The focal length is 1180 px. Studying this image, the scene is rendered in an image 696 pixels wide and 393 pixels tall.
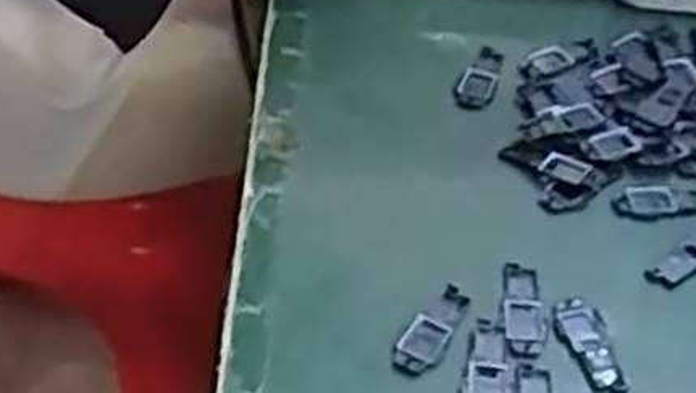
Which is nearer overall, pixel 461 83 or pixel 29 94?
pixel 461 83

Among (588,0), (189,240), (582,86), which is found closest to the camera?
(582,86)

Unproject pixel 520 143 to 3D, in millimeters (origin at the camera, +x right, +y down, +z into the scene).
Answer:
(68, -21, 466)

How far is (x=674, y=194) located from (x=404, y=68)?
12.4 centimetres

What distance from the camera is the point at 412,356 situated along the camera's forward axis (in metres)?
0.392

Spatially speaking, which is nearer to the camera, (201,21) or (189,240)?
(201,21)

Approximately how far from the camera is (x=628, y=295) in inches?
16.40

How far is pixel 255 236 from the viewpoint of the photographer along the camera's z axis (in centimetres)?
42.7

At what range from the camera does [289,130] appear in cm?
47.0

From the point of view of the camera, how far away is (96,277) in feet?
2.820

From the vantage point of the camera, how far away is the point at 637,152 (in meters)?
0.463

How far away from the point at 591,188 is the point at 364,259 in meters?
0.097

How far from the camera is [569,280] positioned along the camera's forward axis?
41.8cm

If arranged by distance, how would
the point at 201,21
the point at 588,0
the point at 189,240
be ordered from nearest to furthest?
the point at 588,0
the point at 201,21
the point at 189,240

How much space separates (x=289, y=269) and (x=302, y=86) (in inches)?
3.98

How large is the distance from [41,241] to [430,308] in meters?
0.531

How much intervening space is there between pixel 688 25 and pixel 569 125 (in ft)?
0.354

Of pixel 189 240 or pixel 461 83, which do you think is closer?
pixel 461 83

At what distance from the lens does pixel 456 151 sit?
0.468 m

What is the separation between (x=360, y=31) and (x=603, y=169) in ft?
0.412

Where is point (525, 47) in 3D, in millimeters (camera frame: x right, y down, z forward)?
(77, -64, 509)

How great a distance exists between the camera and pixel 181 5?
71.0 centimetres

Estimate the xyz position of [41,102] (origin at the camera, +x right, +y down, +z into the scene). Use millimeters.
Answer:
(-184, -56, 717)
